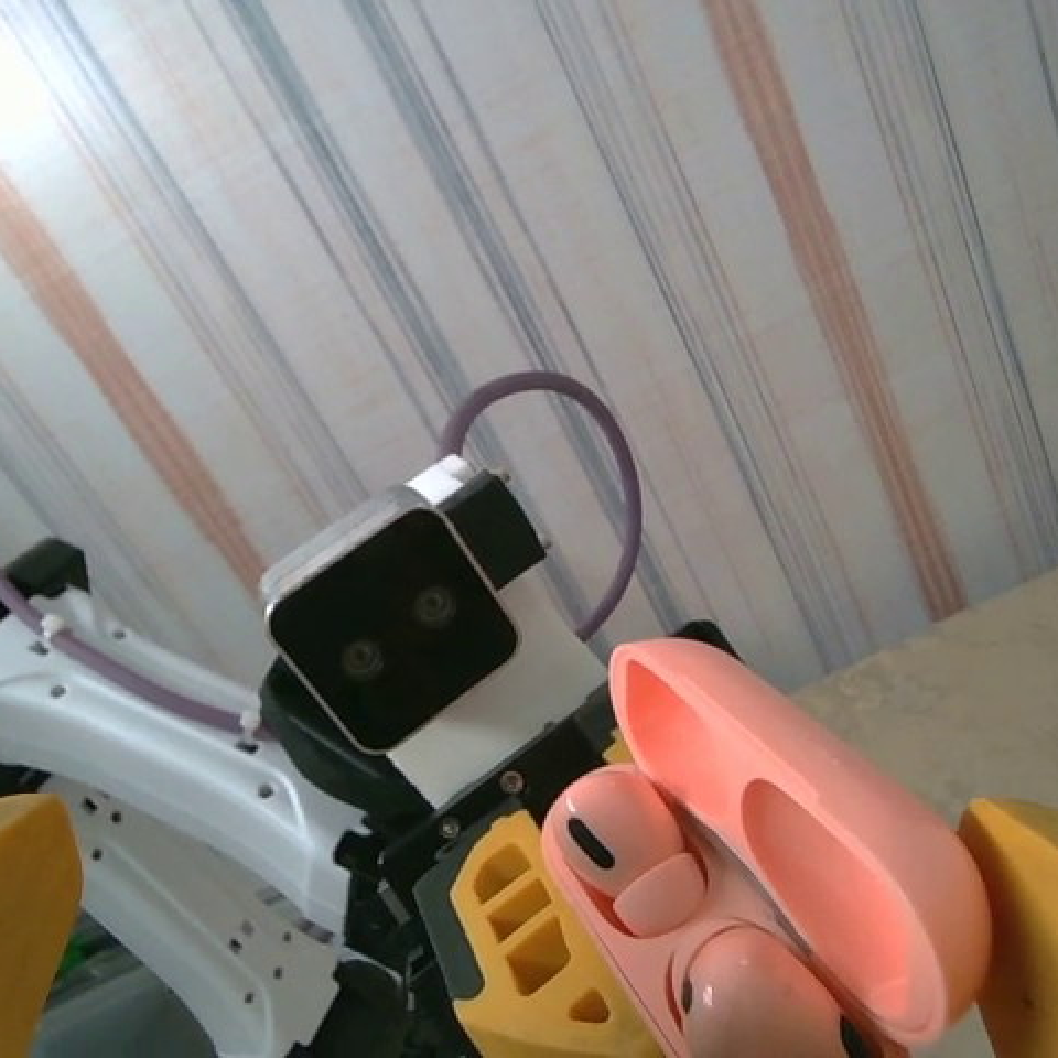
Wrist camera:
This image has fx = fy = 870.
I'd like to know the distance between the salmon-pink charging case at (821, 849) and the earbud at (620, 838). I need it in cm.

around 2.7 cm

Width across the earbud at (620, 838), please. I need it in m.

around 0.014 m

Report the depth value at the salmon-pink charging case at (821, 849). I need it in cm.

around 8.8 cm

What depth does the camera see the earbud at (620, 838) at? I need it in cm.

around 10.6 cm

